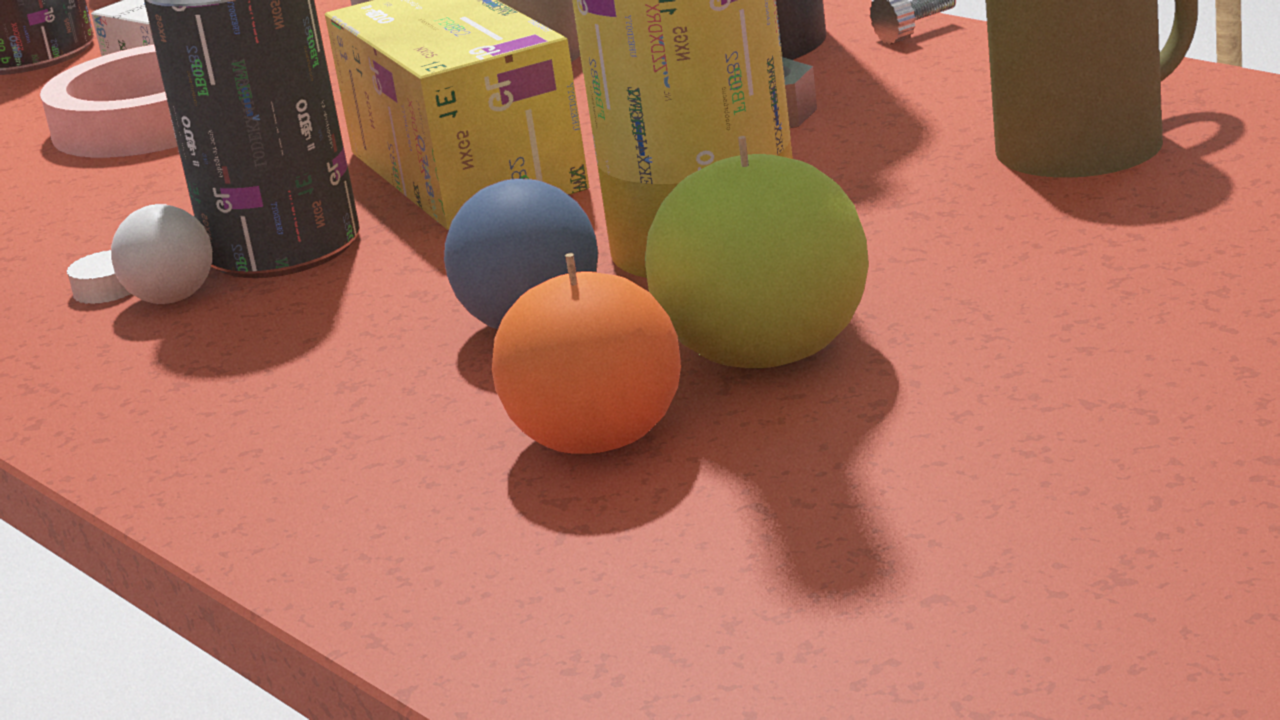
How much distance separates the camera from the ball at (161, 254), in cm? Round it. 88 centimeters
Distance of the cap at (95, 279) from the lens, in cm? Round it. 91 centimeters
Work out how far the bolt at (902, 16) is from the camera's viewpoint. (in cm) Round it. 107 centimeters
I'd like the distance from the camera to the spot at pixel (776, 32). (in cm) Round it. 85 centimeters
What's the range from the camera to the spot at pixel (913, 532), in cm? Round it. 67 centimeters
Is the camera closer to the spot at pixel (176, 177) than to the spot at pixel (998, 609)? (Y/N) N
